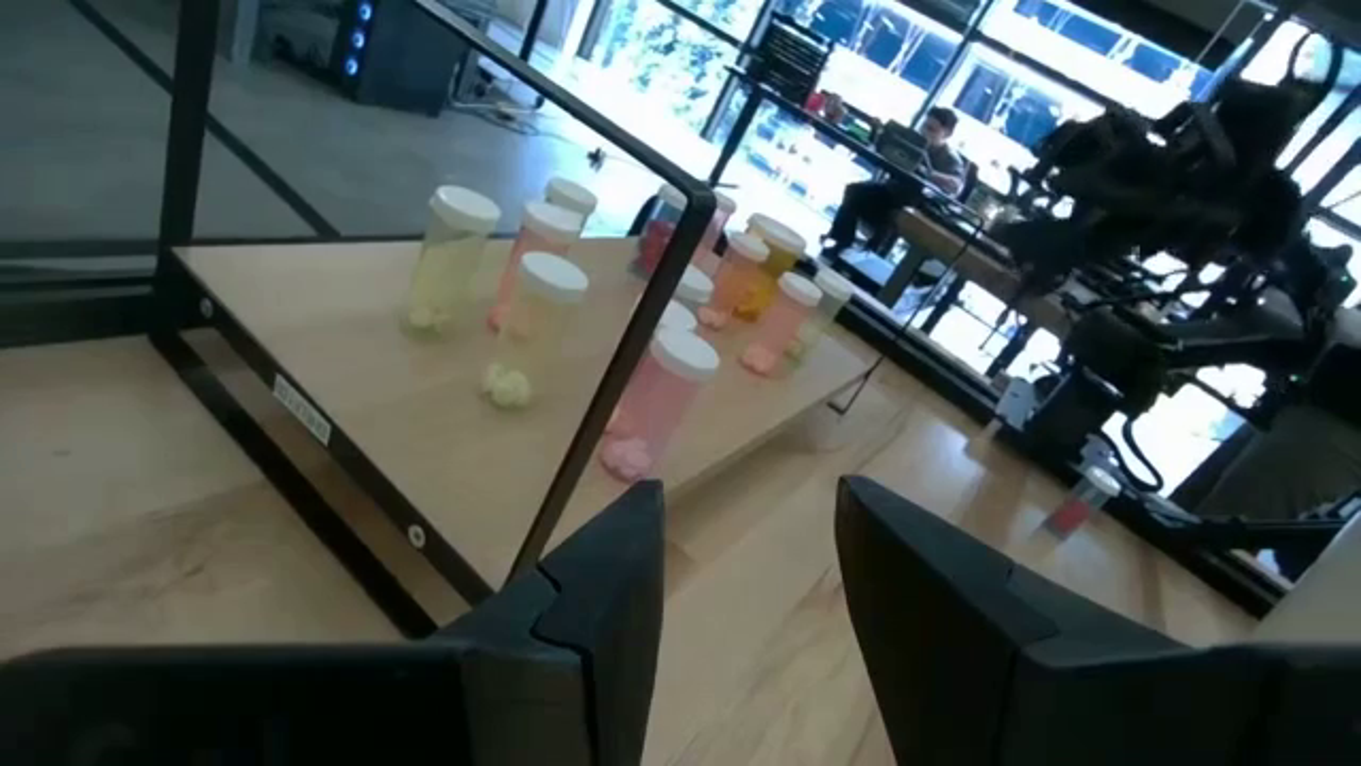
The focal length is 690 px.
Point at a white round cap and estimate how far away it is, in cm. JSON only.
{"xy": [549, 220], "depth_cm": 30.8}
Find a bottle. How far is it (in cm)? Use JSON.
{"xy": [464, 213], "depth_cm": 28.1}
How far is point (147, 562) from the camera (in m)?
0.22
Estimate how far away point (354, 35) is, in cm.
295.6
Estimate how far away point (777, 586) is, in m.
0.35
